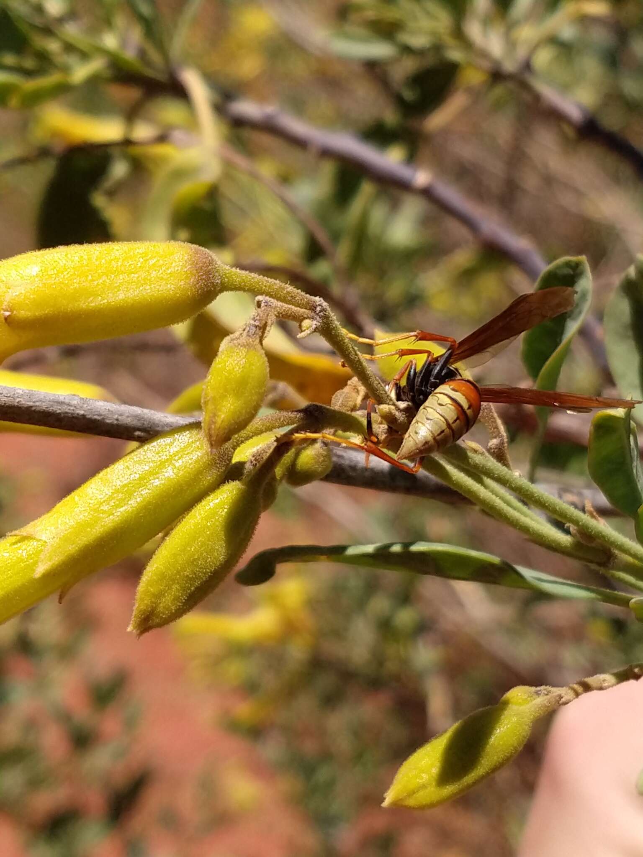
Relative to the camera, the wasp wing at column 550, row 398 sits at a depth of 125 millimeters.
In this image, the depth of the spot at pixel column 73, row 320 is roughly 120 millimeters.
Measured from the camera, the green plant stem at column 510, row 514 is 128 millimeters away.
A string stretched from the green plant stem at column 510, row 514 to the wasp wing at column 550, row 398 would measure 15 millimeters.
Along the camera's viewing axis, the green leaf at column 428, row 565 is 137 millimeters out.
